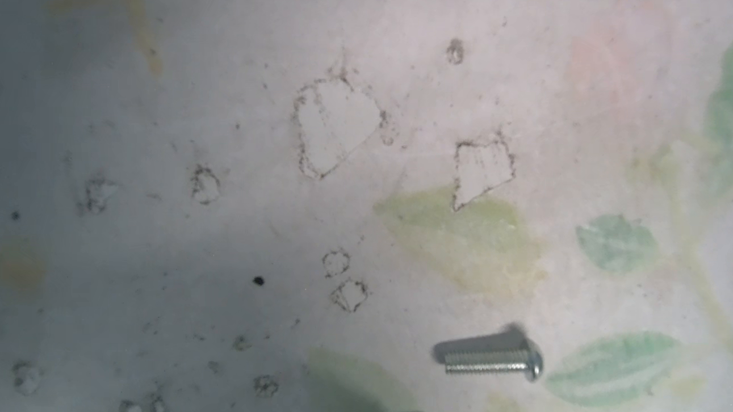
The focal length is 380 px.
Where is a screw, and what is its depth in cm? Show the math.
Position in the image: (522, 358)
Endpoints: (449, 353), (542, 361)
Span in the image = √((542 − 449)² + (361 − 353)²) = 93 px
Actual span ≈ 2.3 cm
Distance from the camera = focal length × actual span ÷ span in the image = 380 × 2.3 ÷ 93 = 9.4 cm
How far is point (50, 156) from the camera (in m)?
0.083
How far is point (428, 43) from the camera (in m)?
0.084
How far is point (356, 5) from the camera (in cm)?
8.1
